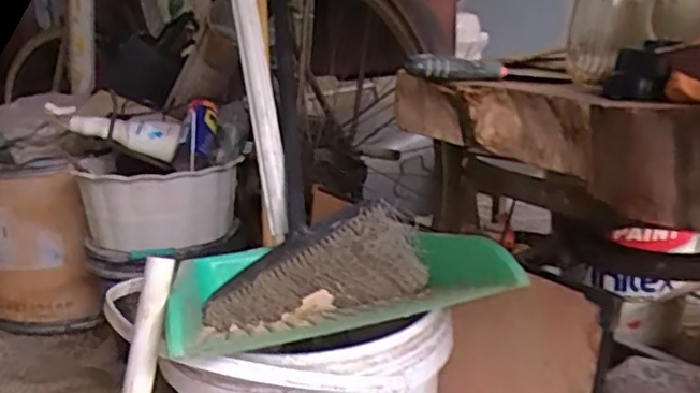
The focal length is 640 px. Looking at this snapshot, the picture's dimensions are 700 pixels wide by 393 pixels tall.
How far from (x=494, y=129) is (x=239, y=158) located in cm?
75.4

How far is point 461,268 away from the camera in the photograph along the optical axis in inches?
25.39

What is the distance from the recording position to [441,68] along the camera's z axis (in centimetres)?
61.5

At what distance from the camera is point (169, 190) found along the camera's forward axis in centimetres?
114.2

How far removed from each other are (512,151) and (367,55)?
565 millimetres

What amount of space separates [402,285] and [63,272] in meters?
0.985

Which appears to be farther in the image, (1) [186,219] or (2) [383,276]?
(1) [186,219]

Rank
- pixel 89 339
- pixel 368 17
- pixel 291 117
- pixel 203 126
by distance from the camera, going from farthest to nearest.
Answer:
pixel 89 339
pixel 203 126
pixel 368 17
pixel 291 117

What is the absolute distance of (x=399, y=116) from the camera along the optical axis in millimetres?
746

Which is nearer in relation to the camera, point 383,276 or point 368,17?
point 383,276

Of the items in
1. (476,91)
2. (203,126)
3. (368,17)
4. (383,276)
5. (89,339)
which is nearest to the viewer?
(476,91)

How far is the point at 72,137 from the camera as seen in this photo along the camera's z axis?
133.2cm

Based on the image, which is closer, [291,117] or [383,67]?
[291,117]

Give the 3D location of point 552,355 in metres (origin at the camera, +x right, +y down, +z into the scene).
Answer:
(0.204, 0.161, 0.648)

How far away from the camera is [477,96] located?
2.031ft

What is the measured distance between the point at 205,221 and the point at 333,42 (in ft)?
1.368

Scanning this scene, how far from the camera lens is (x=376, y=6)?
3.361ft

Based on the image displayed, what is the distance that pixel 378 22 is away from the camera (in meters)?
1.044

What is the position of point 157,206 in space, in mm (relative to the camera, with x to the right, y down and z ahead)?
(-345, 18, 1148)

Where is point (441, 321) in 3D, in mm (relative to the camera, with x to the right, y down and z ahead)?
(92, 125, 643)

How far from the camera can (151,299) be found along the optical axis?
515 mm

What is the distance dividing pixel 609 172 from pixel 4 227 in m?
1.316

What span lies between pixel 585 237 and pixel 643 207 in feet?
0.892
